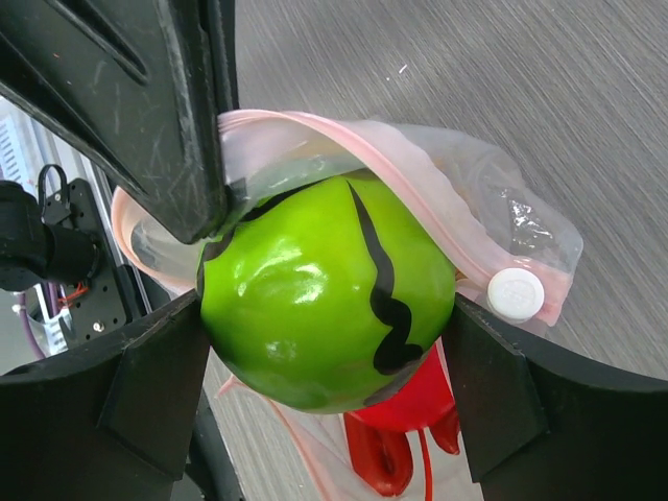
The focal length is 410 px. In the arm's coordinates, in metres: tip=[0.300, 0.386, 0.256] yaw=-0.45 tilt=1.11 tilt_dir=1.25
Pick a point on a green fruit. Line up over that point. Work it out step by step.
Green fruit: pixel (316, 289)
Going straight down, the gripper lands at: (327, 299)
Offset right in the picture: about 0.012 m (as if seen from straight overhead; perspective puts the point's pixel left of the landing spot)
Offset up in the picture: about -0.003 m
Picture right, in the arm's axes = (cos(yaw), sin(yaw)) = (cos(-0.45), sin(-0.45)) = (0.900, -0.435)
Picture up, in the arm's axes = (-sin(yaw), cos(yaw)) = (0.435, 0.900)
Move = offset right * picture right + offset up * picture up = 0.012 * (0.900, -0.435) + (-0.003) * (0.435, 0.900) = (0.009, -0.008) m
New position = tip + move = (0.300, 0.386) + (0.009, -0.008) = (0.309, 0.378) m
Distance to move = sqrt(0.009^2 + (-0.008)^2) = 0.012 m
Lined up before moving (within 0.02 m)? 0.012 < 0.02, so yes
